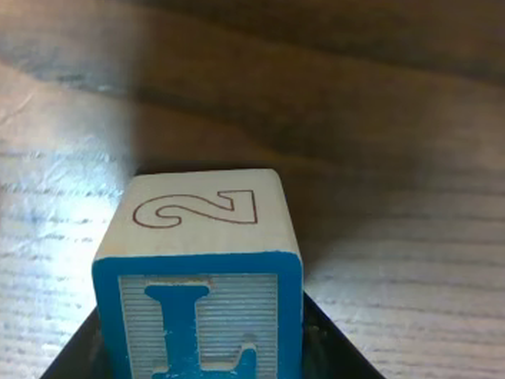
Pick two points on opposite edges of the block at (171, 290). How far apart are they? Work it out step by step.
True size ≈ 3.1 cm
Endpoints: (96, 292), (302, 289)
Size in pixels = √((302 - 96)² + (292 - 289)²) = 206 px
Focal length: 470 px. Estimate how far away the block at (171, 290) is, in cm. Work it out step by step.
Depth = focal length · true size / size in pixels = 470 · 3.1 / 206 = 7.1 cm
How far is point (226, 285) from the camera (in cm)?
6.9
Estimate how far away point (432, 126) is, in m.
0.087
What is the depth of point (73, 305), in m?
0.109
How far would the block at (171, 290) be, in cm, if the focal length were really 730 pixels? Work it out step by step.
Depth = focal length · true size / size in pixels = 730 · 3.1 / 206 = 11.0 cm
